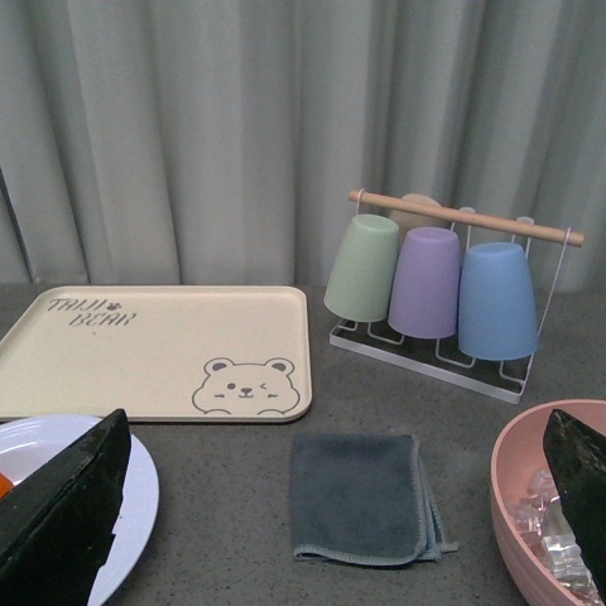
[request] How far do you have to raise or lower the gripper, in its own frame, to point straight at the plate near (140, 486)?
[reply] 26.3 centimetres down
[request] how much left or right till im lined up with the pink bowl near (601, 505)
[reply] 4.5 centimetres right
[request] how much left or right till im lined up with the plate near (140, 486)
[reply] 12.8 centimetres left
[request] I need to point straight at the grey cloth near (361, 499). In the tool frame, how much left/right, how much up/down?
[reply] 5.6 centimetres right; 28.7 centimetres down
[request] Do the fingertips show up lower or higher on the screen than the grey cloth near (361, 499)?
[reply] higher
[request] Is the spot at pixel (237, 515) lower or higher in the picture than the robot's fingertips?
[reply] lower
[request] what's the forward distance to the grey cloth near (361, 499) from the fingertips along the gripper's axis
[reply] 21.5 centimetres
